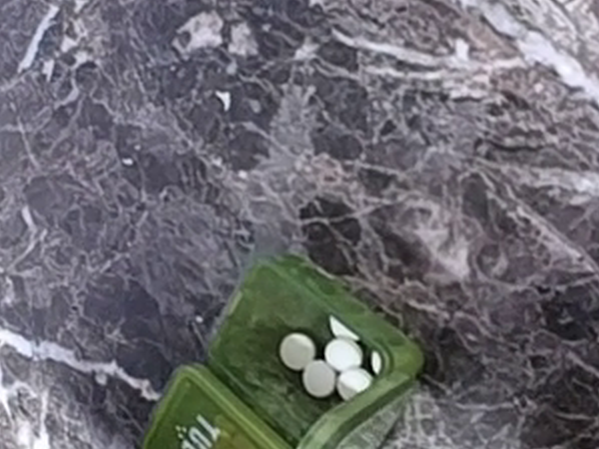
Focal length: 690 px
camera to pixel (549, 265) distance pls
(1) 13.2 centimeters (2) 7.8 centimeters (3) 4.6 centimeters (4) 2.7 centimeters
1
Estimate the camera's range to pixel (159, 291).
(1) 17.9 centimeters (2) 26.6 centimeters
1
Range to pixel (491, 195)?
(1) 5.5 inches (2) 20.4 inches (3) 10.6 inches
1
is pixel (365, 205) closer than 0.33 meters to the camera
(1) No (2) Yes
2
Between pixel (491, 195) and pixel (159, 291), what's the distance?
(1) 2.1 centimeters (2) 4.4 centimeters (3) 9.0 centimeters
3
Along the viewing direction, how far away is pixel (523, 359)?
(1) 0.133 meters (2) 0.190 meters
1
